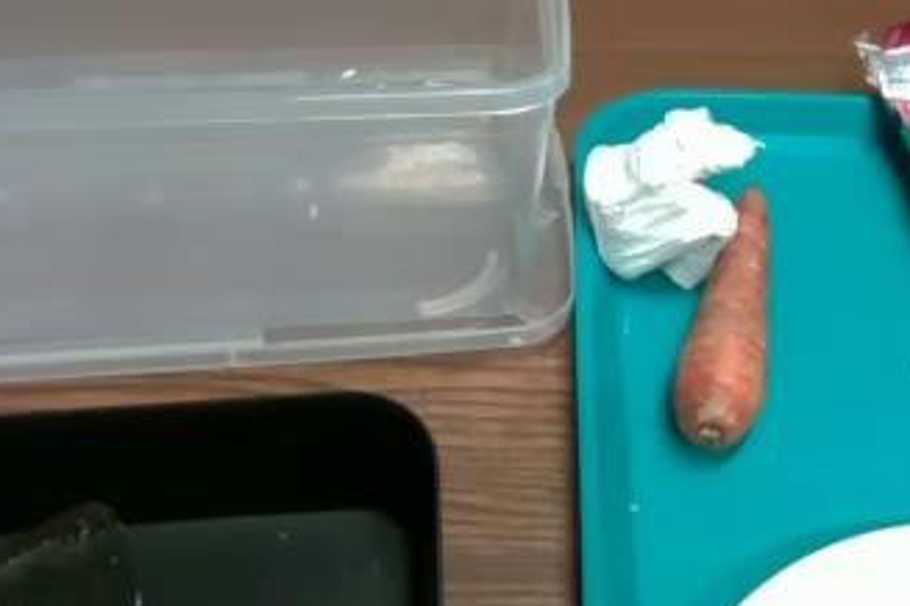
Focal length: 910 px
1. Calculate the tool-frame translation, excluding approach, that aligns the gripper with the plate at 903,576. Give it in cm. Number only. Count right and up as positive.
8.8, -11.1
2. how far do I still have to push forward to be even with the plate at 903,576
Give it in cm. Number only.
10.1
